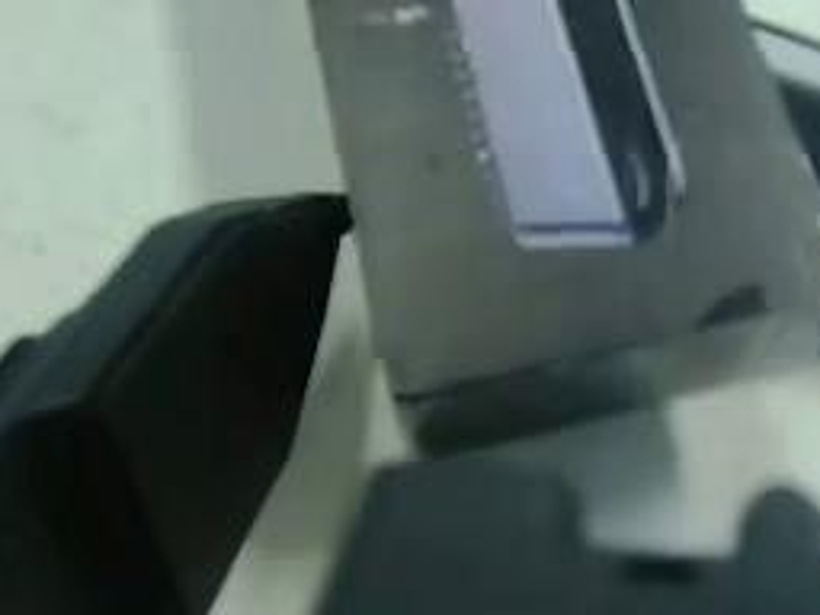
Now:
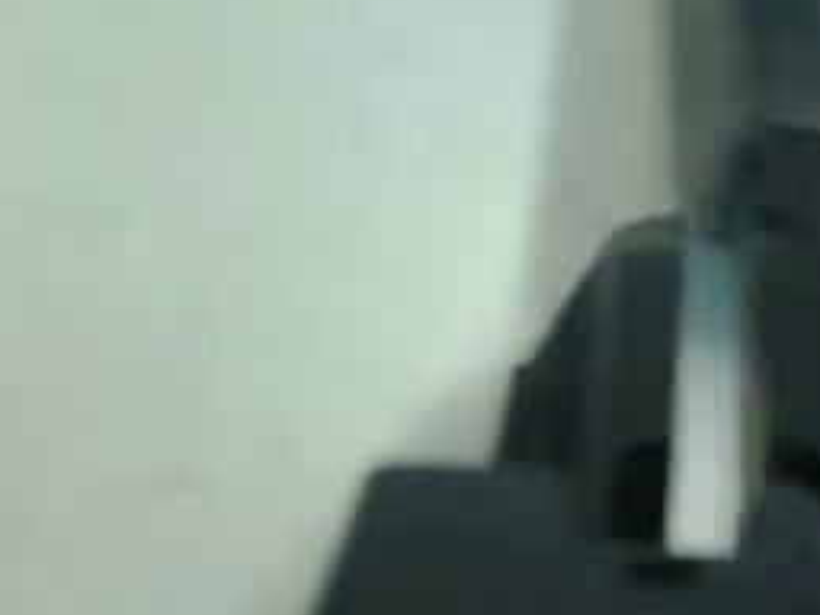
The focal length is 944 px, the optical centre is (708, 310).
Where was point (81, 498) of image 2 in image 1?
out of view
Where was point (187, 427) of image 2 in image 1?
out of view
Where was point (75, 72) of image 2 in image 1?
out of view
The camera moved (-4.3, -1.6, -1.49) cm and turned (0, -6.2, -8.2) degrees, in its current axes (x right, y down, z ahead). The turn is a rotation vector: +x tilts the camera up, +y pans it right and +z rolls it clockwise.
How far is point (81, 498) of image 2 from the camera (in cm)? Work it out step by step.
Same point in image 1: out of view, so can't triangulate
Depth ~ 9.8 cm
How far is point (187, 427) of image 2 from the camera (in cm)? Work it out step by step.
Same point in image 1: out of view, so can't triangulate
Depth ~ 10.5 cm
